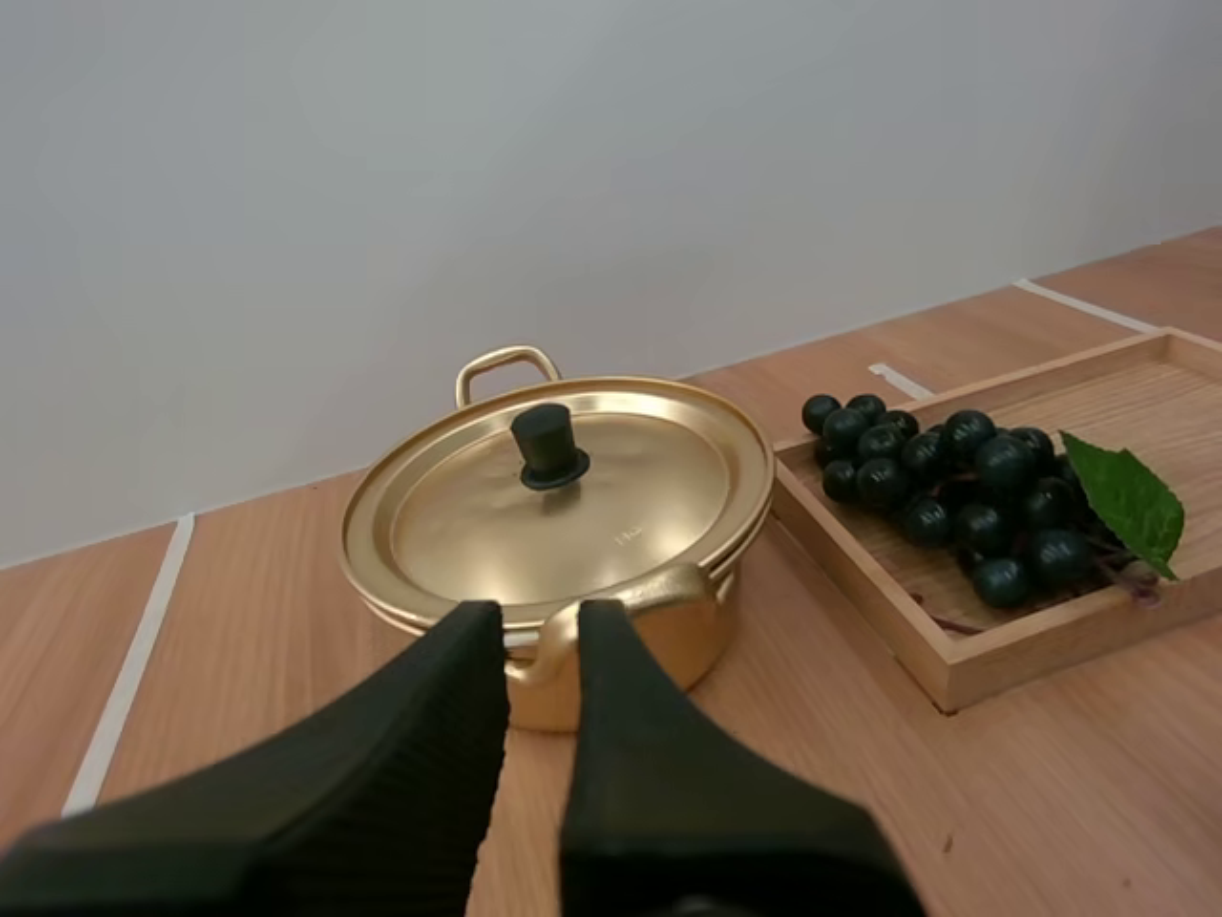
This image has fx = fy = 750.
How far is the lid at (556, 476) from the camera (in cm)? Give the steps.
Real span ≈ 16.9 cm
Edges: (342, 546), (745, 415)
Span in pixels = √((745 − 342)² + (546 − 415)²) = 424 px
Distance = focal length × real span / span in pixels = 750 × 16.9 / 424 = 29.9 cm
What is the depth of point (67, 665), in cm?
36.3
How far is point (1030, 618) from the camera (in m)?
0.260
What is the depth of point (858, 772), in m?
0.248
